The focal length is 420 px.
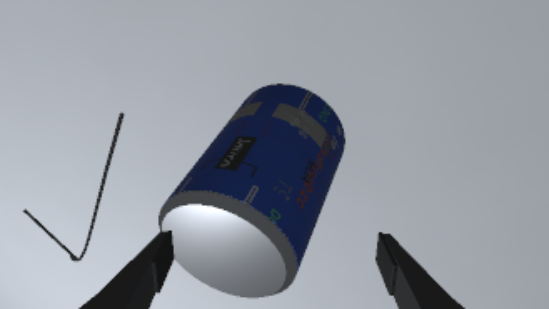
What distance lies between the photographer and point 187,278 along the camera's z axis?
452 mm

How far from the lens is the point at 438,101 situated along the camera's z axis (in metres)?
0.238

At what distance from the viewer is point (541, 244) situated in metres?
0.270

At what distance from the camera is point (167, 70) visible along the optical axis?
0.292m

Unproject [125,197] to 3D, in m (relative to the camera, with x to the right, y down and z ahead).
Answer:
(-0.140, 0.042, 0.400)

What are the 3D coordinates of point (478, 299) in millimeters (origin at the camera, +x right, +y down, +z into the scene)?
(157, 112, 319)

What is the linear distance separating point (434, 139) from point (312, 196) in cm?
9.0

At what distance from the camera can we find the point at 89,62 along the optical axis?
313 millimetres

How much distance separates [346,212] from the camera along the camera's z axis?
0.313m

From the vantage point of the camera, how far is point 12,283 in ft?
2.112

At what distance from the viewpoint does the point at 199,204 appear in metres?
0.187

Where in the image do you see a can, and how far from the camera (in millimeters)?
(257, 192), 189 millimeters
